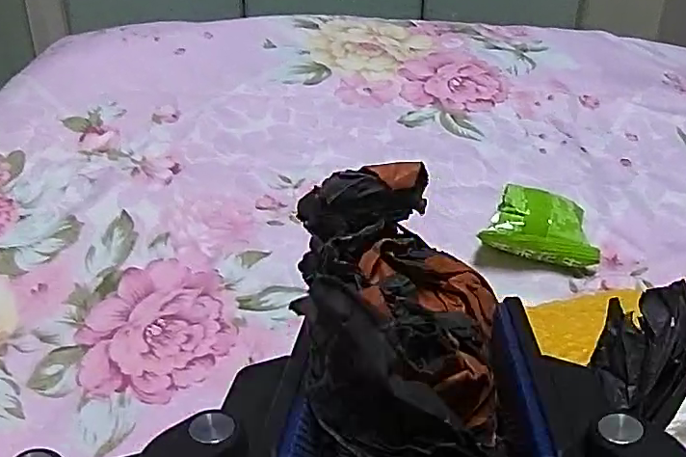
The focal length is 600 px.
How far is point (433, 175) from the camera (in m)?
0.34
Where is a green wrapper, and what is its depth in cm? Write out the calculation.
Position in the image: (535, 222)
Endpoints: (535, 260), (554, 194)
Apparent size = sqrt((554 - 535)**2 + (260 - 194)**2) = 69 px
Actual size ~ 3.4 cm
Depth = focal length * actual size / apparent size = 600 * 3.4 / 69 = 29.6 cm
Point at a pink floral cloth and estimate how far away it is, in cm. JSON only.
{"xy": [101, 253], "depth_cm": 26.4}
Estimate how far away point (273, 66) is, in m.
0.42
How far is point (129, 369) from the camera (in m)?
0.21
